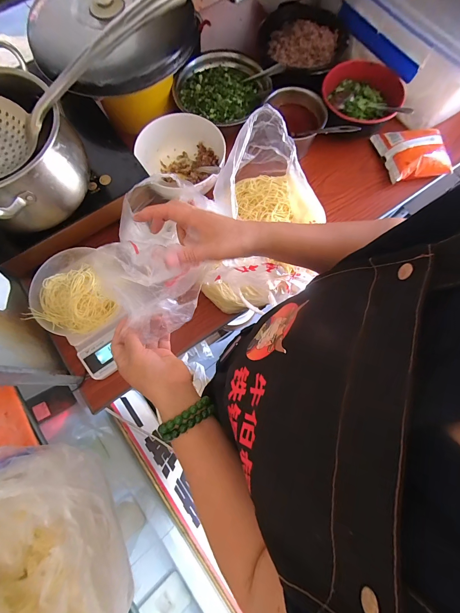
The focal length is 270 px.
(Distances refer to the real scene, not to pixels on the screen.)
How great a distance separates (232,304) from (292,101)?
48.1 cm

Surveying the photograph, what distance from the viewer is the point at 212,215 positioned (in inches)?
13.56

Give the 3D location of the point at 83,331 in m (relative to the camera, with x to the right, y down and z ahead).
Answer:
(-0.261, 0.046, 0.463)

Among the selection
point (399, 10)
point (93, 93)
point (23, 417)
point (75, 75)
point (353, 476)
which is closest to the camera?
point (353, 476)

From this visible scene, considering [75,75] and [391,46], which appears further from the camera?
[391,46]

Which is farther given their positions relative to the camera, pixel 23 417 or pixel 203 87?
pixel 203 87

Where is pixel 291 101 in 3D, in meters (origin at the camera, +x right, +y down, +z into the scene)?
(0.129, -0.448, 0.631)

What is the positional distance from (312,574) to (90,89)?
70.7cm

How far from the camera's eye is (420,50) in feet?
1.903

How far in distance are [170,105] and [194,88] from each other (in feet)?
0.219

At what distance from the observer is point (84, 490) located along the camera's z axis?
28.8 centimetres

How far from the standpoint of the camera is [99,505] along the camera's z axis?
0.301 metres

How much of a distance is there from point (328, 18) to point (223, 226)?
695 mm

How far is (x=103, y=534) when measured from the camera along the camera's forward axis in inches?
11.51

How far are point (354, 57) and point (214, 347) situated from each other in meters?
0.950

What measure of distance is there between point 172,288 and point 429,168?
626 mm

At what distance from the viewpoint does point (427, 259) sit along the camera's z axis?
19.8 cm

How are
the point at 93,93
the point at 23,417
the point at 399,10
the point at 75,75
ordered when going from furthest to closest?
1. the point at 399,10
2. the point at 93,93
3. the point at 23,417
4. the point at 75,75

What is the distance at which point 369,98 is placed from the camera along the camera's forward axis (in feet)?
2.089

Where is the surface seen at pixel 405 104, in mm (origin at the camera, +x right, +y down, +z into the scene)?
(396, -459, 676)

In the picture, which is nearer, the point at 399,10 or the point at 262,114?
the point at 262,114

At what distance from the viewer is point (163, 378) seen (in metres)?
0.320

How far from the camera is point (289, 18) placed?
677 mm
